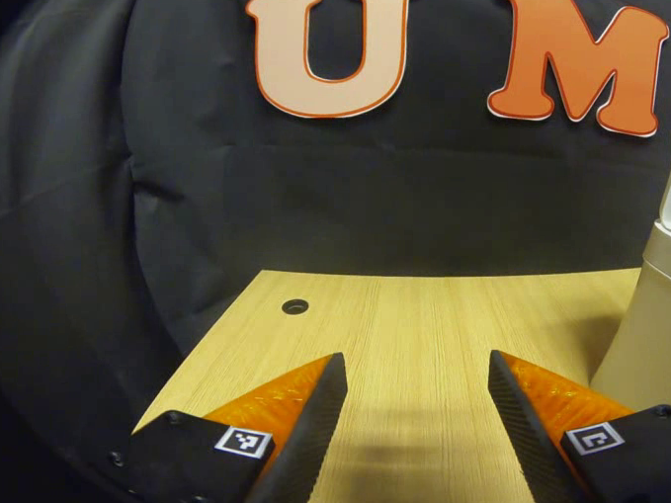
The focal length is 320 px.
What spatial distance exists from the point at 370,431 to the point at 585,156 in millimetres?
613

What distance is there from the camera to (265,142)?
533mm

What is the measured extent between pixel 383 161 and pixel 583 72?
398 mm

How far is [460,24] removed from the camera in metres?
0.335

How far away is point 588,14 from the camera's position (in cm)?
24.3

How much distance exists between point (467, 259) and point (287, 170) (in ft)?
1.321

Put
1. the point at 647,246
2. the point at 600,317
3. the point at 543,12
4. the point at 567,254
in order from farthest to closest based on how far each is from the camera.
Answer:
the point at 567,254, the point at 600,317, the point at 543,12, the point at 647,246

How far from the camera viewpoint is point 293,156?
0.540 meters

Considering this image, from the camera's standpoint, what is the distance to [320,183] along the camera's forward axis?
56.0 cm

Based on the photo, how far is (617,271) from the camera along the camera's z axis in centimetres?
54.0

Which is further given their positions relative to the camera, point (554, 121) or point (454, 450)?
point (554, 121)

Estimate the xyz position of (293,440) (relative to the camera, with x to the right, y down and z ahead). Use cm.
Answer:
(-1.7, 6.6, 8.2)

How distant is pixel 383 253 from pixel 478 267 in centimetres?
19.9

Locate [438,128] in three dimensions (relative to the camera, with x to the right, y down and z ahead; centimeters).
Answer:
(15.8, -22.4, 45.3)

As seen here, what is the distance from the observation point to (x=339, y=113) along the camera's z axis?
470 mm

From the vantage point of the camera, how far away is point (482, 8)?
30.7 cm

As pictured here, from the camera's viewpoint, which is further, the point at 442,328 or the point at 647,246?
the point at 442,328

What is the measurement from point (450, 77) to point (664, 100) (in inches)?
17.90

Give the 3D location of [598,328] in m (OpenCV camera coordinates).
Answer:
(0.458, 0.178, 0.411)

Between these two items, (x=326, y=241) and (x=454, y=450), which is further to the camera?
(x=326, y=241)

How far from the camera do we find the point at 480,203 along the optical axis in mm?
515

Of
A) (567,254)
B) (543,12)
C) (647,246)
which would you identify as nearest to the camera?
(647,246)

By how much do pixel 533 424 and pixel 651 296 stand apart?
0.986 ft
